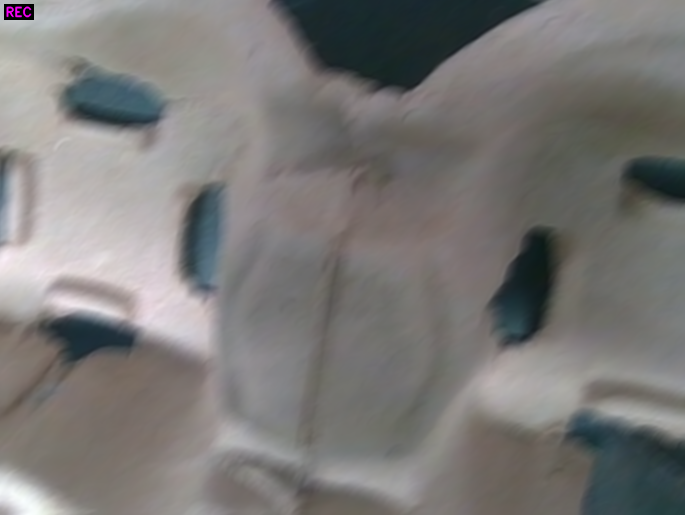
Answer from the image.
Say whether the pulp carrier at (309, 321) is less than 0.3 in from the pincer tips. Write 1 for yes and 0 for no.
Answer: 0
